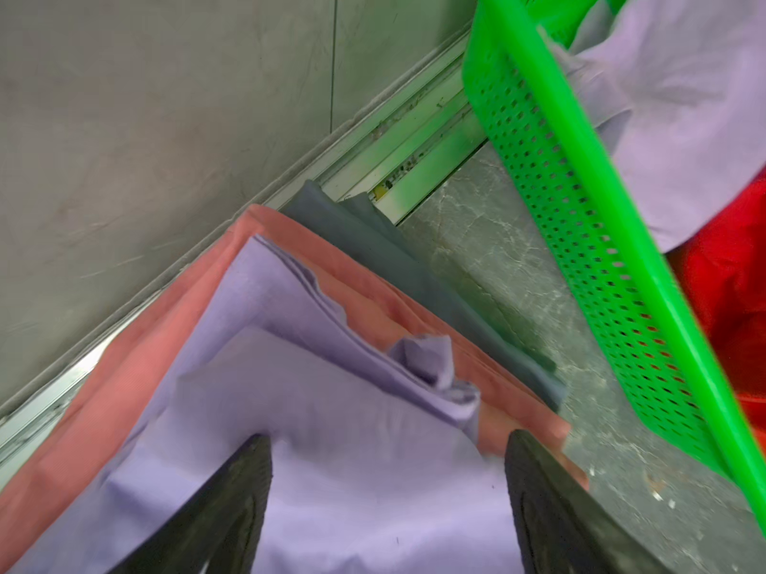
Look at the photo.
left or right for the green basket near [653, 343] right
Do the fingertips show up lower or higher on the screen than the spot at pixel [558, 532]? higher
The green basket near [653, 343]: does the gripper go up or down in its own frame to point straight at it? down
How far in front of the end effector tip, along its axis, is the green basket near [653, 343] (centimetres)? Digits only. 7.7
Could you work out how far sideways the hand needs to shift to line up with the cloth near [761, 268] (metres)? right 0.233
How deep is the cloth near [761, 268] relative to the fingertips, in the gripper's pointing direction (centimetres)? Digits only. 11.6
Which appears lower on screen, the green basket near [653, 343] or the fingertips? the fingertips
